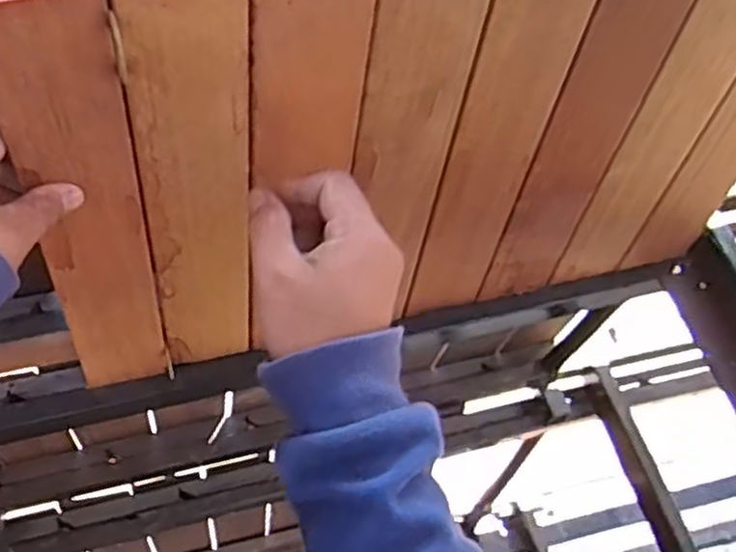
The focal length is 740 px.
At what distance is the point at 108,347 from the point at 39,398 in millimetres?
80

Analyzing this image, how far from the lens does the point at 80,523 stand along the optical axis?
732mm

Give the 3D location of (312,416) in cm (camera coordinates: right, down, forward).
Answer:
(-2.8, 7.0, 36.8)

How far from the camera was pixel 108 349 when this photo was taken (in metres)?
0.534

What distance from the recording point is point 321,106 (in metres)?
0.433

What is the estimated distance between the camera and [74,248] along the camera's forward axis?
440mm

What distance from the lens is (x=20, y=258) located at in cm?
36.6

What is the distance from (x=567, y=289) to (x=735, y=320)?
5.23 inches

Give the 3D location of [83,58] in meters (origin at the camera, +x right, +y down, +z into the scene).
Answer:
(-0.139, -0.107, 0.350)

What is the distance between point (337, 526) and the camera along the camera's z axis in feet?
1.186

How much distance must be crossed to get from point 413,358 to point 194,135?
19.05 inches

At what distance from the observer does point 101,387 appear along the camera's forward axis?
0.563 meters

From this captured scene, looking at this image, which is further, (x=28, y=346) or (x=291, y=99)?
(x=28, y=346)

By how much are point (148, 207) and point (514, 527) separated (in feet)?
2.918

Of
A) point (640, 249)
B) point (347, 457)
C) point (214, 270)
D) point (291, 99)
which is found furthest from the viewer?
point (640, 249)

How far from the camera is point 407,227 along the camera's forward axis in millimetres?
552

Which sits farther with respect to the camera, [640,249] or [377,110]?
[640,249]

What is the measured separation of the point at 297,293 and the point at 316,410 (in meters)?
0.059

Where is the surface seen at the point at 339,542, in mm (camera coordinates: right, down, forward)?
(-15, 131, 362)

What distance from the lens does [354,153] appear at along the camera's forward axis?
1.551 feet

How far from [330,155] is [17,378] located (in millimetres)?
313

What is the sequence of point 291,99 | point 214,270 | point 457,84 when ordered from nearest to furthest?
point 291,99, point 457,84, point 214,270

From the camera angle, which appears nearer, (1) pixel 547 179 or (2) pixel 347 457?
(2) pixel 347 457
